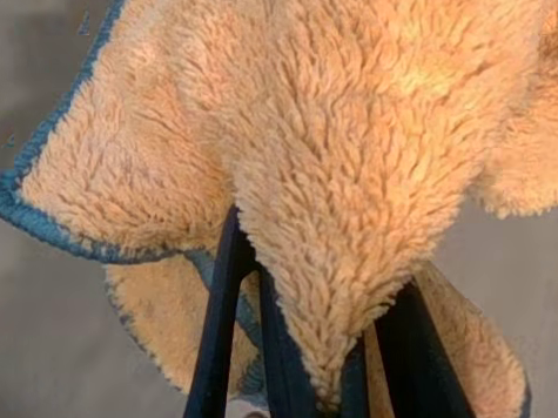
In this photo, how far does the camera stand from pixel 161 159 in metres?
0.129

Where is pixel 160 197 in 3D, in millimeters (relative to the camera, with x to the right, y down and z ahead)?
(-21, -2, 130)

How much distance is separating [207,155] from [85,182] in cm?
2.5

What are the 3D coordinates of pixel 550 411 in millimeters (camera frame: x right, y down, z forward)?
(145, 109, 407)

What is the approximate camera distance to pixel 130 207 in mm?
131

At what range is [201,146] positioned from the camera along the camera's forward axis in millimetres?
123

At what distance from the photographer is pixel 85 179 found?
0.440ft

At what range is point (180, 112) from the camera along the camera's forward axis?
12.5 centimetres

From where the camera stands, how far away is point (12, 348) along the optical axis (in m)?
0.328

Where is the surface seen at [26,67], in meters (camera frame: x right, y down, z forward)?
(-0.095, -0.053, 0.280)

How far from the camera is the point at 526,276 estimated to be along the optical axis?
1.202ft

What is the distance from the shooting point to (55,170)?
13.7 centimetres

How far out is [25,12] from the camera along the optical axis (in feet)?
0.894

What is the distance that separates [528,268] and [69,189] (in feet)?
0.917
